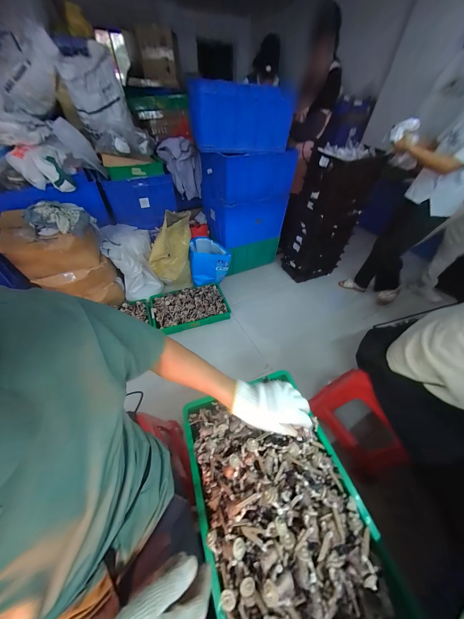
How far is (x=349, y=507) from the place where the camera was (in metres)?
0.459

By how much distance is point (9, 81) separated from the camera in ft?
3.492

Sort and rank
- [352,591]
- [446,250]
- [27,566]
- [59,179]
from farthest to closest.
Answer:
[446,250] > [59,179] > [352,591] > [27,566]

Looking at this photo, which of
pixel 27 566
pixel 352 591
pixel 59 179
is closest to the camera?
pixel 27 566

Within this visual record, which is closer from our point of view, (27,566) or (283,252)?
(27,566)

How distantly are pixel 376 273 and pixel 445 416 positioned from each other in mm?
1405

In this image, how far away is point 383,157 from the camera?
4.057ft

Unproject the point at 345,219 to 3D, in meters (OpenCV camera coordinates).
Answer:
(0.813, -0.644, 1.434)

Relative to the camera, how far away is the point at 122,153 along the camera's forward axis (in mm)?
1184

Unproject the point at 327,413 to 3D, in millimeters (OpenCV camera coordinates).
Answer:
(435, 474, 911)

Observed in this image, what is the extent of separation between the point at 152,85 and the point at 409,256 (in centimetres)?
259.9

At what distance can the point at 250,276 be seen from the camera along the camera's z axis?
185.9cm

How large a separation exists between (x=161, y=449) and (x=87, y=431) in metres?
0.289

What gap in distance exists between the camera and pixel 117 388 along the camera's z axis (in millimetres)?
270

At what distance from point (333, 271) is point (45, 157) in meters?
2.110

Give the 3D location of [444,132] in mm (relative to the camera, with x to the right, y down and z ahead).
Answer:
(1185, -985, 1114)

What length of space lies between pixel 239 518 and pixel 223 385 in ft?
0.898

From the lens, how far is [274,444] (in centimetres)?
48.5

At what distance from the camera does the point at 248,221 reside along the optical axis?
154.9 cm

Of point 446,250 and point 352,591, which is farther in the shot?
point 446,250

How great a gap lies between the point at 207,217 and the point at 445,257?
1.896 meters

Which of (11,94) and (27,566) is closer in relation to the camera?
(27,566)

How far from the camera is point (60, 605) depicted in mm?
256
